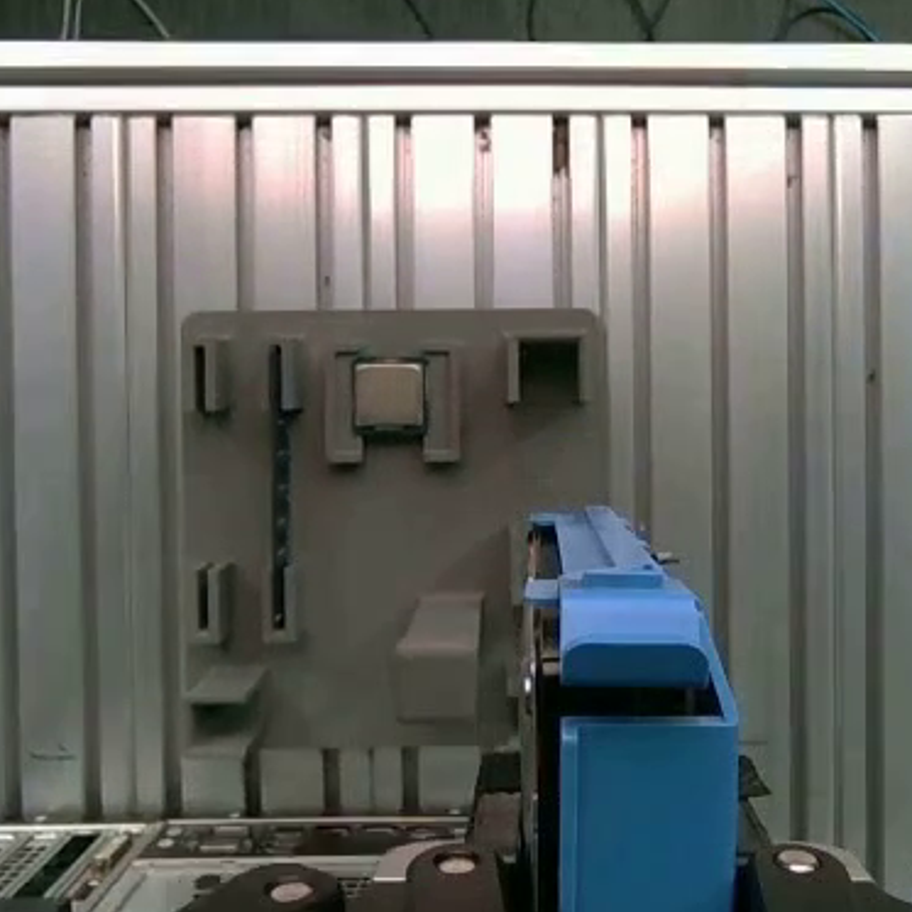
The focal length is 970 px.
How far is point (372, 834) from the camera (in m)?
0.460
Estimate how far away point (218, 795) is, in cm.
48.6
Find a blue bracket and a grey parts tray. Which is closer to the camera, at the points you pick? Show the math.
Blue bracket: pixel (646, 781), depth ≈ 11.0 cm
Grey parts tray: pixel (370, 451), depth ≈ 48.2 cm
Comparison: 11.0 < 48.2
Closer to the camera: blue bracket
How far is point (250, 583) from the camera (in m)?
0.478
